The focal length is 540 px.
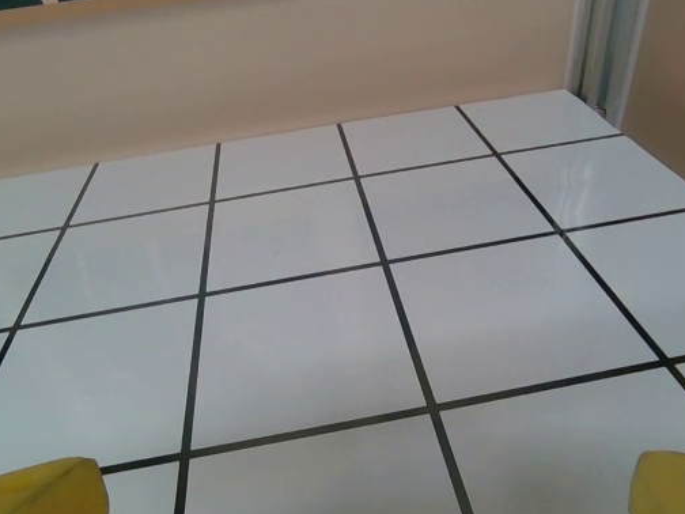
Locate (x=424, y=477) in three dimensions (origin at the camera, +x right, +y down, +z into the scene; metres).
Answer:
(0.030, 0.080, 0.189)

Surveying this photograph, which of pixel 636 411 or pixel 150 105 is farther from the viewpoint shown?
pixel 150 105

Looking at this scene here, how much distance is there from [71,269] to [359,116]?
275mm

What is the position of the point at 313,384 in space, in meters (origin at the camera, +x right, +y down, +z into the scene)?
(-0.013, 0.055, 0.231)

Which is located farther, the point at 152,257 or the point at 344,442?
the point at 152,257

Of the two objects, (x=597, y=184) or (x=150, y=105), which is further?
(x=150, y=105)

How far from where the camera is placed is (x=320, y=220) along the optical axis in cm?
33.6

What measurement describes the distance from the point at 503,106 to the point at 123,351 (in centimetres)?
34.5

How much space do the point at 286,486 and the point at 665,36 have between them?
42.7 cm

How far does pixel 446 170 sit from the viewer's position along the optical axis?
369 mm

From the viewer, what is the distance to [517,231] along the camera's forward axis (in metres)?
0.30

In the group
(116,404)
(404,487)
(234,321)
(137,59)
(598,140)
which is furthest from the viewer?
(137,59)

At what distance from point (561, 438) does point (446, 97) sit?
0.36 metres

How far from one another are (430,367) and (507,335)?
1.59 inches

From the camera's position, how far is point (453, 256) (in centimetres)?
29.2

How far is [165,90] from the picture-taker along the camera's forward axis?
0.46m

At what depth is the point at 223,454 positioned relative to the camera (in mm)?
208

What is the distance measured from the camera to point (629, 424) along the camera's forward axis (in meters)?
0.20

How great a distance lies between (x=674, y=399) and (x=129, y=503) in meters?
0.21

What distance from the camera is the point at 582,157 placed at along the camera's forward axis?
36.3 cm

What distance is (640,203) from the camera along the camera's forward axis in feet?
1.02

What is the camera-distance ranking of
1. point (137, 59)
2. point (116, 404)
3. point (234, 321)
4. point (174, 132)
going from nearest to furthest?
1. point (116, 404)
2. point (234, 321)
3. point (137, 59)
4. point (174, 132)

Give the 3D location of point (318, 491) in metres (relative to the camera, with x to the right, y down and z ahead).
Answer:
(-0.009, 0.085, 0.190)
